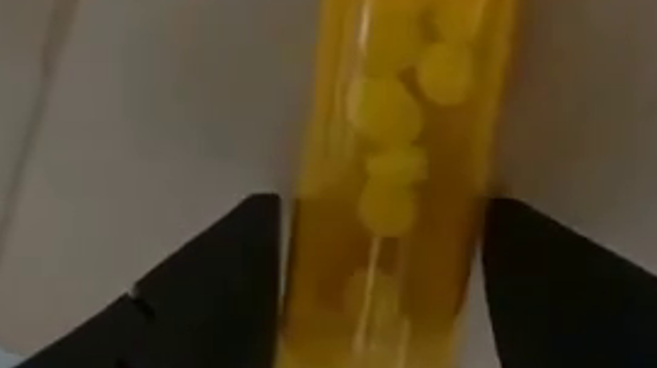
1. Is the spot at pixel (418,182) nearer to the point the photo was taken from than the spot at pixel (76,265)? Reply YES or NO.
YES.
2. Say the depth of the bottle at (393,177). I need it in cm. Digits only.
9.0
3. At what distance from the camera does the spot at pixel (607,10) appear (cm)? Digits only.
9.3
4. Give the depth of the spot at pixel (454,359) relative to the camera. I need it in cm. Digits only.
10.5
5. How far does the camera sit from the spot at pixel (568,156) (cm)? Digits only.
10.2
6. Say how far the bottle at (393,177) is from the spot at pixel (568,156). I need it in cm. Digits only.
2.6
7. I'm wondering how far the spot at pixel (76,265) is from the spot at pixel (76,274). I need it in cm. Digits only.
0.2
8. From this vantage point, how far off is the spot at pixel (76,274) (cm)? Digits only.
12.3
